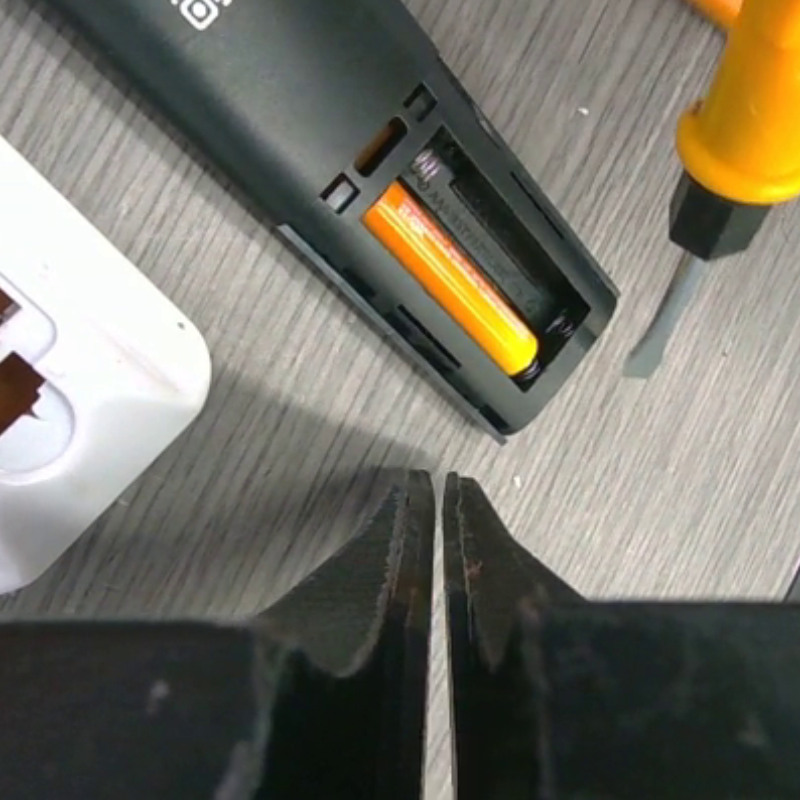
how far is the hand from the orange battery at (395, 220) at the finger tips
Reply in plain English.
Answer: Measured at the fingertips, my distance to the orange battery at (395, 220) is 51 millimeters.
